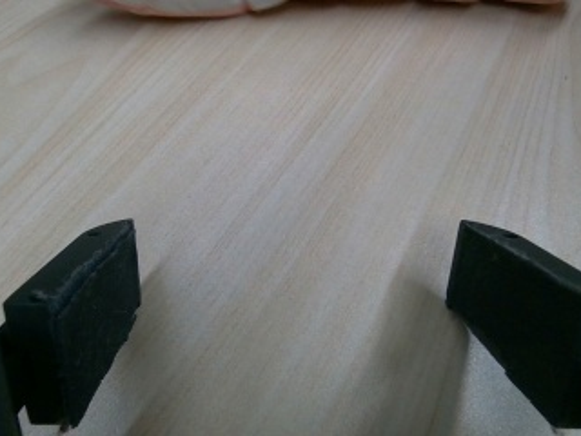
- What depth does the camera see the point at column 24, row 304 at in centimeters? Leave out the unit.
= 5.4
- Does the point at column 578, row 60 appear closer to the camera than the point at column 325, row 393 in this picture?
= No
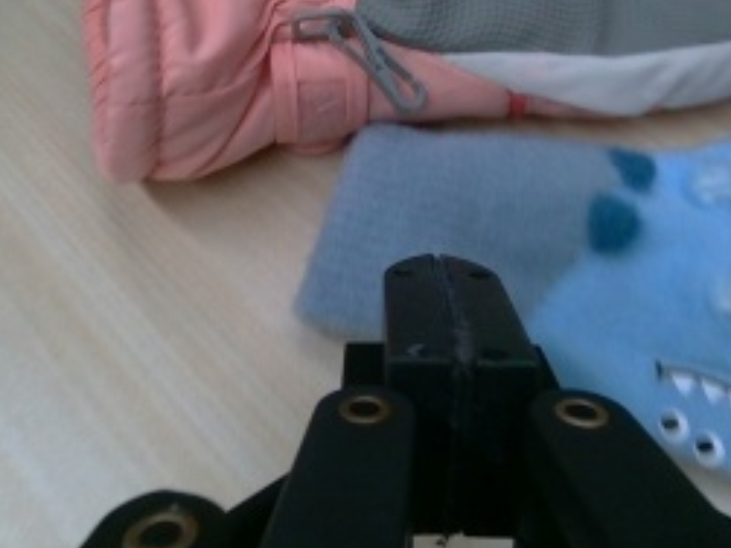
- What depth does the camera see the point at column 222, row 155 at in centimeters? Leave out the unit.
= 14.6
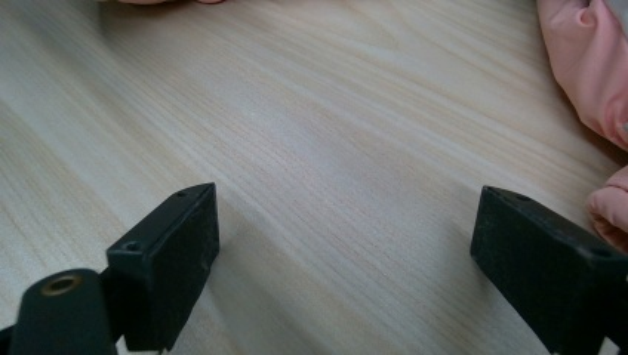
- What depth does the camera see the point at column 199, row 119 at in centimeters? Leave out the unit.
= 12.8
